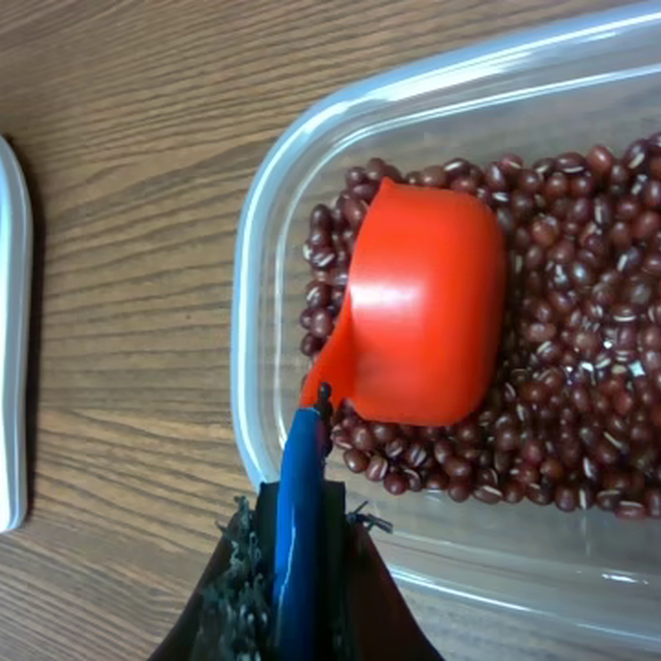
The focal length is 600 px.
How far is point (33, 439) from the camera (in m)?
0.304
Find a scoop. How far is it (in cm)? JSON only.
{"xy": [404, 358], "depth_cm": 13.3}
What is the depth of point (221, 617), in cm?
6.0
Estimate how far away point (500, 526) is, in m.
0.188
